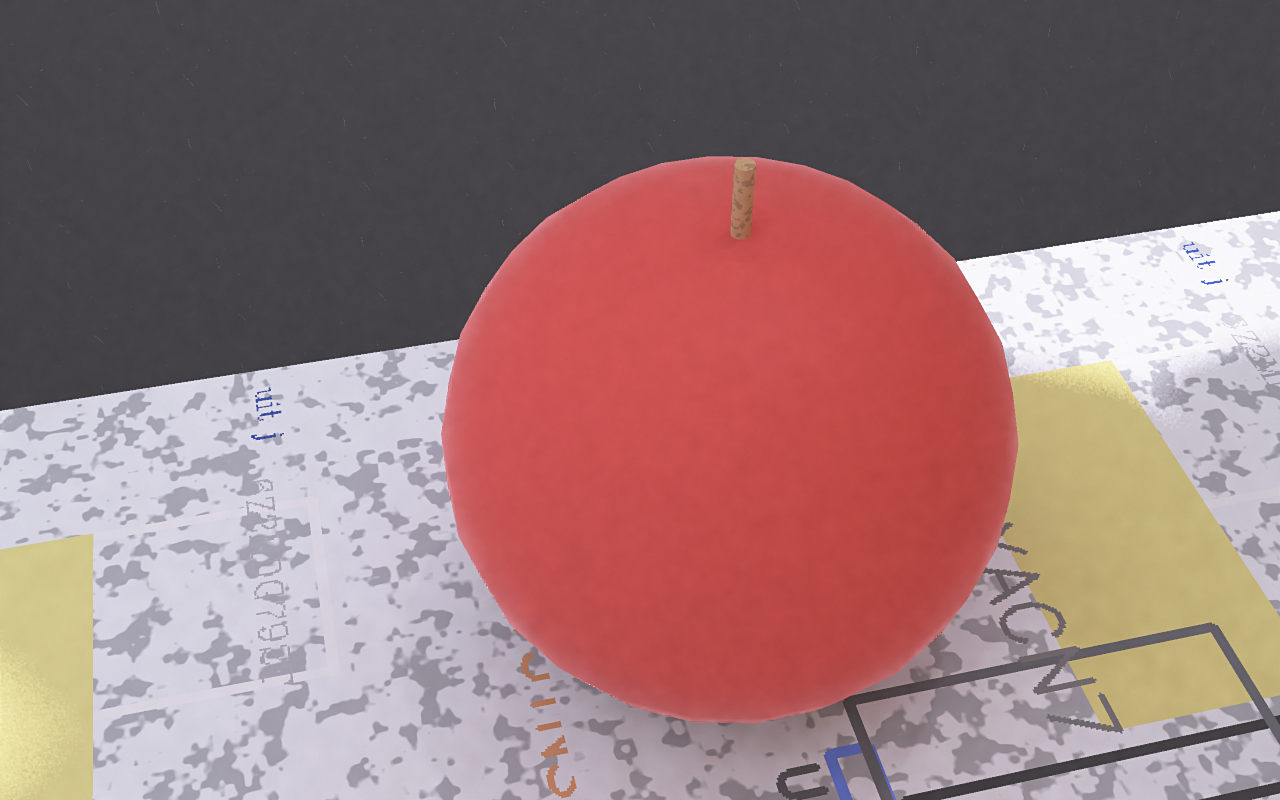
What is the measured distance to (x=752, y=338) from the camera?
181 millimetres

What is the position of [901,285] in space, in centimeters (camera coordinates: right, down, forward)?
(3.1, -1.4, 19.0)

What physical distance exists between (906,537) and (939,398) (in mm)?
17

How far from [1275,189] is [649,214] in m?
0.695

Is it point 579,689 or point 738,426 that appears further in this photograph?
point 579,689

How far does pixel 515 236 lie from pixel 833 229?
525 mm

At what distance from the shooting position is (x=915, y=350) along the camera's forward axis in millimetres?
186

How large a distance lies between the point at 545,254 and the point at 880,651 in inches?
2.52

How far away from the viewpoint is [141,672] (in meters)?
0.230

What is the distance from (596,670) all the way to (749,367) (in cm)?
4.5

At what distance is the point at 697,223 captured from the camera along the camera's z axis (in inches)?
7.55

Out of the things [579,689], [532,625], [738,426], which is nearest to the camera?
[738,426]

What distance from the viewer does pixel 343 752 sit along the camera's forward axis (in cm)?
22.1

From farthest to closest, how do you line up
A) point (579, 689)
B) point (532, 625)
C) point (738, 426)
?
point (579, 689) → point (532, 625) → point (738, 426)

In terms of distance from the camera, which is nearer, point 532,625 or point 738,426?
point 738,426

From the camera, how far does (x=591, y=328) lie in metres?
0.186

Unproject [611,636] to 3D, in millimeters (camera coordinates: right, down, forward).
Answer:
(-3, 28, 189)

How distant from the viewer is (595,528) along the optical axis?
0.183 m

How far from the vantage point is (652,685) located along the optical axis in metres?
0.195

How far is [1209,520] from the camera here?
25.2 centimetres

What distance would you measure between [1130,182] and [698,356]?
0.650 metres

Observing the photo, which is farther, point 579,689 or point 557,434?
point 579,689

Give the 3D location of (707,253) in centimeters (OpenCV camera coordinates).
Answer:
(0.8, -1.7, 18.8)
